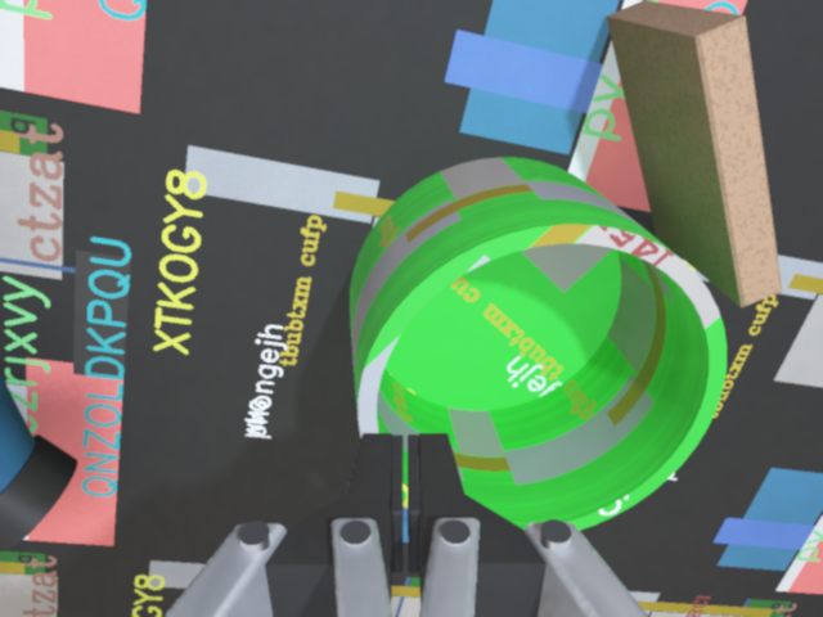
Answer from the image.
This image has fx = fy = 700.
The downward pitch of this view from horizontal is 62 deg.
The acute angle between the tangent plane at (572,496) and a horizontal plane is 90 deg.
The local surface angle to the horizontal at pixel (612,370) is 89 deg.
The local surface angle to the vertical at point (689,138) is 0 deg.
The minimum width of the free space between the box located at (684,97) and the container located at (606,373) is 0.3in.
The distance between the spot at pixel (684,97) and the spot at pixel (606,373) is 3.7in.
